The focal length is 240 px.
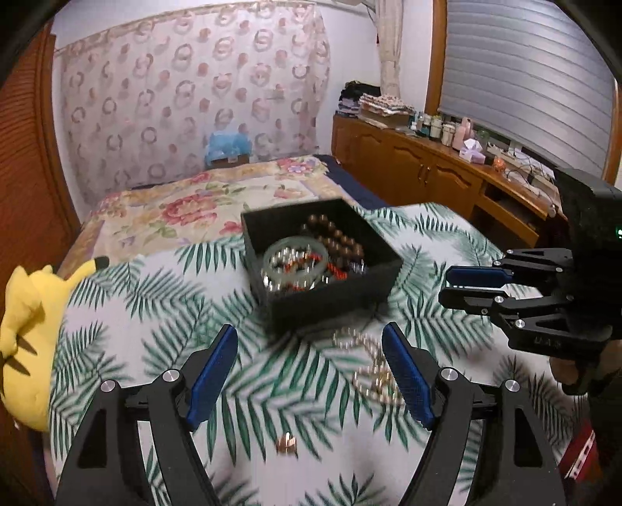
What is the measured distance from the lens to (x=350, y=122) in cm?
176.9

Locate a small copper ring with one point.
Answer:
(286, 447)

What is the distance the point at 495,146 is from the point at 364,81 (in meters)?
1.313

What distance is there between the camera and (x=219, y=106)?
1.501 m

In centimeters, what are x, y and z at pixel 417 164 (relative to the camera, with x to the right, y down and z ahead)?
(67.4, -63.7, 131.1)

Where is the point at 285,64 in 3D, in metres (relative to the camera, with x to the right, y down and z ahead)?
(-0.204, -1.630, 1.428)

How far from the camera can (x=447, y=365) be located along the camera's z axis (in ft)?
0.622

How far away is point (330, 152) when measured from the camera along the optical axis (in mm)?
2166

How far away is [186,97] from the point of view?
1316 millimetres

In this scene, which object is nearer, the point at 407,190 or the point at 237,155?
the point at 407,190

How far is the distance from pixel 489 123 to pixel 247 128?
1869 mm

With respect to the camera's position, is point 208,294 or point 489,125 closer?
point 208,294

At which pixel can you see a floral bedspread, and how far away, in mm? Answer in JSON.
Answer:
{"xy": [202, 206], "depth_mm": 951}

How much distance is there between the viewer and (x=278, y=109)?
5.556 feet

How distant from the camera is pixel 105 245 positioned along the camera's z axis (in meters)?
0.674

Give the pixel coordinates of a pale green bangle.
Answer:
(271,249)

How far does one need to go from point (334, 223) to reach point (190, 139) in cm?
186.1

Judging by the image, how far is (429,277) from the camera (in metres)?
0.277

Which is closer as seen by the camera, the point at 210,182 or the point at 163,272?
the point at 163,272

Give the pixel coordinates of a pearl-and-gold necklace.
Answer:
(370, 369)

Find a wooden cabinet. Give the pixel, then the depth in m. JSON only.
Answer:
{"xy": [431, 171], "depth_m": 1.225}

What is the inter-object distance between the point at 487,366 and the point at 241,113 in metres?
2.104

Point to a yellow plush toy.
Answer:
[27, 331]
